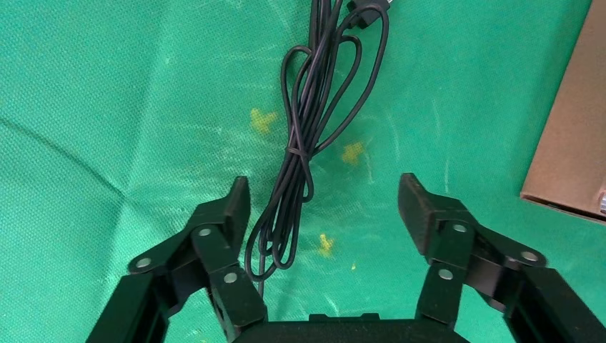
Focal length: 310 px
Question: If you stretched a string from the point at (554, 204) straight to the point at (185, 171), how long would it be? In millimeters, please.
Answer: Around 248 millimeters.

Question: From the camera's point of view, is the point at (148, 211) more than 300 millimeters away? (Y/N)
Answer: N.

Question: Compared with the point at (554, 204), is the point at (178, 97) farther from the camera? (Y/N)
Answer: N.

